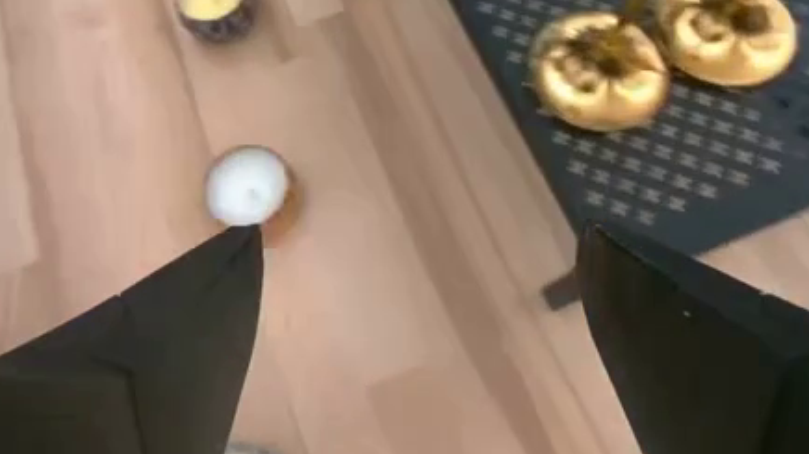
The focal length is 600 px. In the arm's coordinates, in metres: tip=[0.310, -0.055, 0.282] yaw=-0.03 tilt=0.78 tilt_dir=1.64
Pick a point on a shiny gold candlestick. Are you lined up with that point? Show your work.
Shiny gold candlestick: at (726, 23)
Spot straight below the gripper: (429, 361)
Offset right in the image ~ 0.144 m
Offset up in the image ~ 0.138 m
Image right, in the arm's axes = (cos(yaw), sin(yaw)) = (cos(-0.03), sin(-0.03)) = (1.000, -0.030)
Image up, in the arm's axes = (-sin(yaw), cos(yaw)) = (0.030, 1.000)
Move = offset right * image right + offset up * image up = 0.144 * (1.000, -0.030) + 0.138 * (0.030, 1.000) = (0.148, 0.134) m
Target = tip + move = (0.310, -0.055) + (0.148, 0.134) = (0.458, 0.079) m
Length of the move = sqrt(0.148**2 + 0.134**2) = 0.200 m
Lined up (within 0.02 m)? 0.200 >= 0.02, so no
